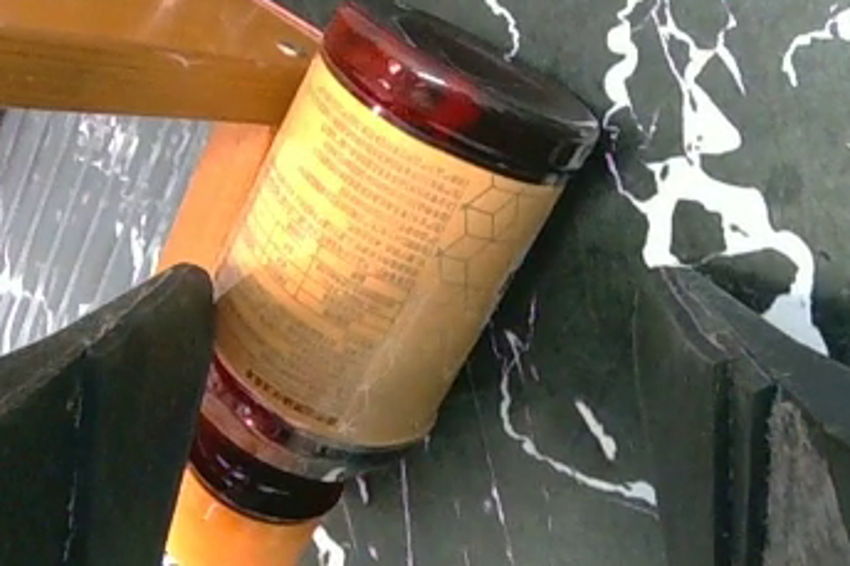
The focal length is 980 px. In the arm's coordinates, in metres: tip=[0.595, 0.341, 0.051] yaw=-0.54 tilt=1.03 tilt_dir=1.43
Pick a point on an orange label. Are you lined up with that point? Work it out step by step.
Orange label: at (379, 245)
Where the gripper would land if lowered straight down: (423, 284)
Gap right in the image: about 0.003 m
Gap up in the image: about 0.007 m
Image right, in the arm's axes = (cos(yaw), sin(yaw)) = (cos(-0.54), sin(-0.54)) = (0.858, -0.514)
Image up, in the arm's axes = (-sin(yaw), cos(yaw)) = (0.514, 0.858)
Move = gap right * image right + gap up * image up = 0.003 * (0.858, -0.514) + 0.007 * (0.514, 0.858) = (0.006, 0.004) m
Target = tip + move = (0.595, 0.341) + (0.006, 0.004) = (0.601, 0.345) m
Length of the move = sqrt(0.006^2 + 0.004^2) = 0.007 m
Lined up (within 0.02 m)? 0.007 < 0.02, so yes
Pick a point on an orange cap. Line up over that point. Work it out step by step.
Orange cap: at (235, 549)
Where the gripper would land if lowered straight down: (423, 284)
Gap right in the image: about -0.034 m
Gap up in the image: about -0.045 m
Image right, in the arm's axes = (cos(yaw), sin(yaw)) = (cos(-0.54), sin(-0.54)) = (0.858, -0.514)
Image up, in the arm's axes = (-sin(yaw), cos(yaw)) = (0.514, 0.858)
Move = gap right * image right + gap up * image up = -0.034 * (0.858, -0.514) + (-0.045) * (0.514, 0.858) = (-0.052, -0.021) m
Target = tip + move = (0.595, 0.341) + (-0.052, -0.021) = (0.543, 0.320) m
Length of the move = sqrt((-0.052)^2 + (-0.021)^2) = 0.056 m
Lined up already (within 0.02 m)? 0.056 >= 0.02, so no
